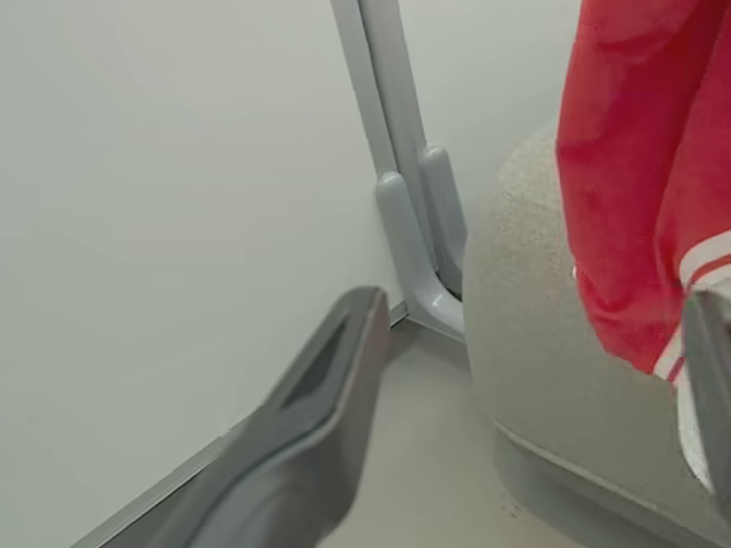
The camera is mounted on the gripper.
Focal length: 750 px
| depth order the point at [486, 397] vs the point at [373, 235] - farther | The point at [373, 235]. |
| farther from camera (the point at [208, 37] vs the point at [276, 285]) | The point at [276, 285]. |
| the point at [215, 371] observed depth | 74 centimeters. |
